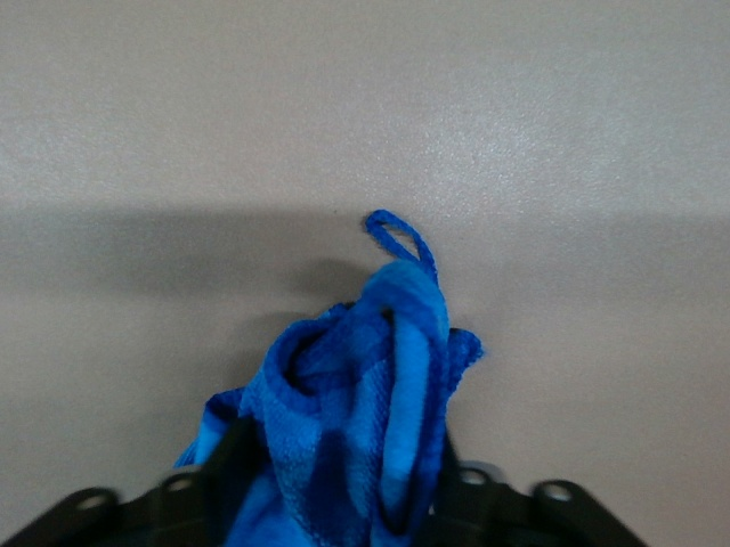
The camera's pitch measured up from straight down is 9°.
